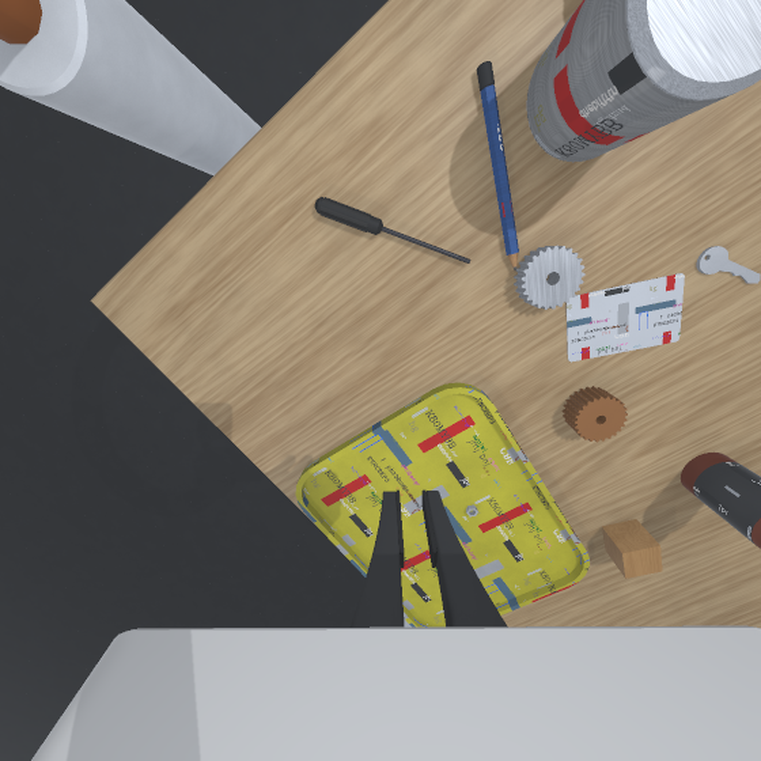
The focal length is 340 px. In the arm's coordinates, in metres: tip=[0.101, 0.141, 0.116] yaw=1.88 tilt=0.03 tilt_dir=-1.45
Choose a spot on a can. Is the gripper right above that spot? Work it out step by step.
Can: at (639, 69)
Where the gripper would land: (400, 357)
Gap right in the image ~ 0.090 m
Gap up in the image ~ 0.150 m
Image right, in the arm's axes = (cos(yaw), sin(yaw)) = (cos(1.88), sin(1.88)) = (-0.304, 0.953)
Image up, in the arm's axes = (-sin(yaw), cos(yaw)) = (-0.953, -0.304)
Move = gap right * image right + gap up * image up = 0.090 * (-0.304, 0.953) + 0.150 * (-0.953, -0.304) = (-0.170, 0.040) m
Goal = tip + move = (0.101, 0.141) + (-0.170, 0.040) = (-0.069, 0.181) m
Distance to move = sqrt((-0.170)**2 + 0.040**2) = 0.175 m
Lined up (within 0.02 m)? 0.175 >= 0.02, so no
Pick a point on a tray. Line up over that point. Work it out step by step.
Tray: at (466, 472)
Where the gripper would land: (400, 357)
Gap right in the image ~ 0.064 m
Gap up in the image ~ -0.112 m
Image right, in the arm's axes = (cos(yaw), sin(yaw)) = (cos(1.88), sin(1.88)) = (-0.304, 0.953)
Image up, in the arm's axes = (-sin(yaw), cos(yaw)) = (-0.953, -0.304)
Move = gap right * image right + gap up * image up = 0.064 * (-0.304, 0.953) + (-0.112) * (-0.953, -0.304) = (0.087, 0.095) m
Goal = tip + move = (0.101, 0.141) + (0.087, 0.095) = (0.188, 0.236) m
Distance to move = sqrt(0.087**2 + 0.095**2) = 0.129 m
Already lined up (within 0.02 m)? 0.129 >= 0.02, so no
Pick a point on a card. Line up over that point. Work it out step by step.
Card: at (624, 318)
Where the gripper would land: (400, 357)
Gap right in the image ~ 0.176 m
Gap up in the image ~ 0.032 m
Image right, in the arm's axes = (cos(yaw), sin(yaw)) = (cos(1.88), sin(1.88)) = (-0.304, 0.953)
Image up, in the arm's axes = (-sin(yaw), cos(yaw)) = (-0.953, -0.304)
Move = gap right * image right + gap up * image up = 0.176 * (-0.304, 0.953) + 0.032 * (-0.953, -0.304) = (-0.084, 0.158) m
Goal = tip + move = (0.101, 0.141) + (-0.084, 0.158) = (0.017, 0.299) m
Distance to move = sqrt((-0.084)**2 + 0.158**2) = 0.179 m
Already lined up (within 0.02 m)? 0.179 >= 0.02, so no
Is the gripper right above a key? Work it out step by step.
Key: at (724, 264)
Where the gripper would land: (400, 357)
Gap right in the image ~ 0.237 m
Gap up in the image ~ 0.072 m
Image right, in the arm's axes = (cos(yaw), sin(yaw)) = (cos(1.88), sin(1.88)) = (-0.304, 0.953)
Image up, in the arm's axes = (-sin(yaw), cos(yaw)) = (-0.953, -0.304)
Move = gap right * image right + gap up * image up = 0.237 * (-0.304, 0.953) + 0.072 * (-0.953, -0.304) = (-0.141, 0.204) m
Goal = tip + move = (0.101, 0.141) + (-0.141, 0.204) = (-0.040, 0.345) m
Distance to move = sqrt((-0.141)**2 + 0.204**2) = 0.248 m
Lined up (within 0.02 m)? 0.248 >= 0.02, so no
